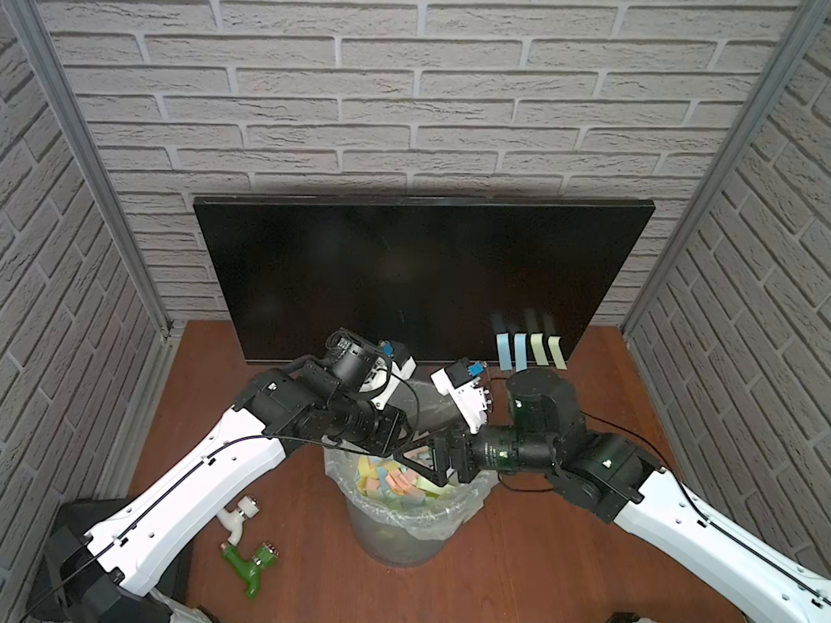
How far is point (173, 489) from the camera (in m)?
0.441
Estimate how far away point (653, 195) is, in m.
0.992
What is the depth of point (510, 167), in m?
0.946
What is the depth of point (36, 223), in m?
0.788
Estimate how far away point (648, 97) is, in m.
0.847
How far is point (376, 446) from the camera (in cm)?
62.3
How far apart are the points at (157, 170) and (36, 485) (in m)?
0.615
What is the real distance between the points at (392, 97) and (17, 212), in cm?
63.0
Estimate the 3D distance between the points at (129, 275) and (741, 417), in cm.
127.5
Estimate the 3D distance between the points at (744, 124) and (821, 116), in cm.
13.5
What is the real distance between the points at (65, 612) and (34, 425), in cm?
45.6
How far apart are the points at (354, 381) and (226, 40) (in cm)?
62.3
